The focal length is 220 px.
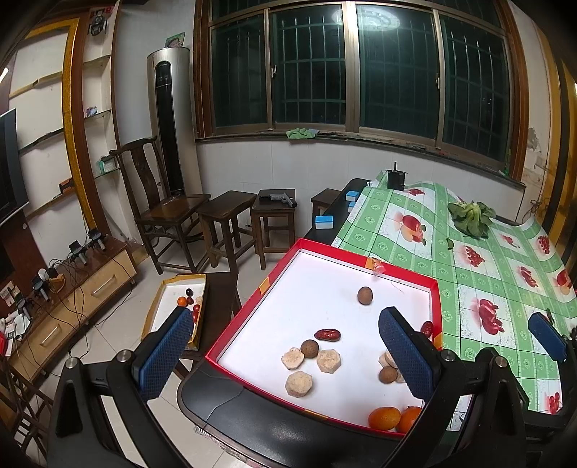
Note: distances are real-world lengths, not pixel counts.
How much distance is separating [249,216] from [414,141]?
1.407 m

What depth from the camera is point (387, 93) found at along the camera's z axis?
1144 mm

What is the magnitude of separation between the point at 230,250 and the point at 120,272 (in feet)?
2.639

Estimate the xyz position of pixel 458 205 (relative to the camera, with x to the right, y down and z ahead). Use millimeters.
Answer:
(525, -118, 524)

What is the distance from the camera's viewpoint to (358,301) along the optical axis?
0.305 metres

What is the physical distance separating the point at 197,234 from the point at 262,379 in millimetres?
1506

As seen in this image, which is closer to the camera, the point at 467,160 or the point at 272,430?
the point at 272,430

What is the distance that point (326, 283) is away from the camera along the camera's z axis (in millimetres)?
336

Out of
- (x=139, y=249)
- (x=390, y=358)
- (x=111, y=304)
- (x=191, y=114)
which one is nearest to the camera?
(x=390, y=358)

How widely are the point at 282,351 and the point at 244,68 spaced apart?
1957 mm

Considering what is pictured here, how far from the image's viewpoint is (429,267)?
1.236 feet

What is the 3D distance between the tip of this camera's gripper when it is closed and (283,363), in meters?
0.131

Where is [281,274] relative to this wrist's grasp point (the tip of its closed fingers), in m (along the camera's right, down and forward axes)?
(-0.007, 0.014, 0.216)

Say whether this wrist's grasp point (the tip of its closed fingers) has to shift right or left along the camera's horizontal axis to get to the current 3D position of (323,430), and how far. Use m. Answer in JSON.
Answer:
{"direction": "right", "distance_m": 0.037}

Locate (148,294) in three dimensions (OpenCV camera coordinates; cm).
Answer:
(-94.9, 35.2, 129.8)

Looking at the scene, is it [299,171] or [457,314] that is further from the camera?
[299,171]

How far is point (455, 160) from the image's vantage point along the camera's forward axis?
1.027m

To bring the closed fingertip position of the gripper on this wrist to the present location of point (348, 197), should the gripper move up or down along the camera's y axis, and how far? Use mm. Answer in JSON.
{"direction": "up", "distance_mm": 168}

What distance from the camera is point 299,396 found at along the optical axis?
0.189 m

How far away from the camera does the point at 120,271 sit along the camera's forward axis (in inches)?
46.62

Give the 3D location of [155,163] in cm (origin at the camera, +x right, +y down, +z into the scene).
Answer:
(-98.0, -60.1, 138.0)

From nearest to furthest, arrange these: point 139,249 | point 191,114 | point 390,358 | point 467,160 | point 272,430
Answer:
1. point 272,430
2. point 390,358
3. point 467,160
4. point 191,114
5. point 139,249

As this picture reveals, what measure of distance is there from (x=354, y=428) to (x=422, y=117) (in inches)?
64.82

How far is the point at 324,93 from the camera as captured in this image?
4.444ft

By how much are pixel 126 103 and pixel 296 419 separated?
6.497 feet

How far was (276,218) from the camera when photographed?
1672 millimetres

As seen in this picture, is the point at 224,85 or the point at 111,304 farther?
the point at 224,85
